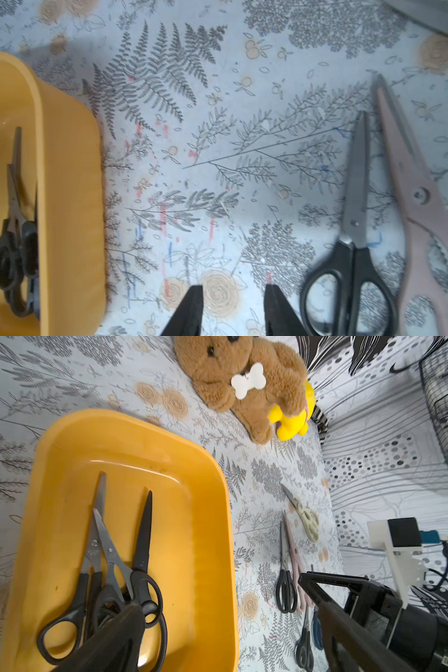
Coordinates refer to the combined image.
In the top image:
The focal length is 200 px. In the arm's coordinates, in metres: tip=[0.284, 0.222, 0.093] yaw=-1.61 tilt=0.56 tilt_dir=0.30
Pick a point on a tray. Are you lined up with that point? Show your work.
Tray: pixel (72, 187)
Where the gripper would land: (253, 249)
Gap right in the picture ~ -0.137 m
Gap up in the picture ~ 0.049 m
Picture right, in the arm's axes = (cos(yaw), sin(yaw)) = (cos(-1.61), sin(-1.61)) = (-0.039, -0.999)
Picture up, in the arm's axes = (-sin(yaw), cos(yaw)) = (0.999, -0.039)
Move = gap right * picture right + gap up * picture up = -0.137 * (-0.039, -0.999) + 0.049 * (0.999, -0.039) = (0.054, 0.135) m
Goal = tip + move = (0.284, 0.222) + (0.054, 0.135) = (0.338, 0.357) m
Length of the move = sqrt(0.054**2 + 0.135**2) = 0.145 m
Lined up (within 0.02 m)? 0.145 >= 0.02, so no
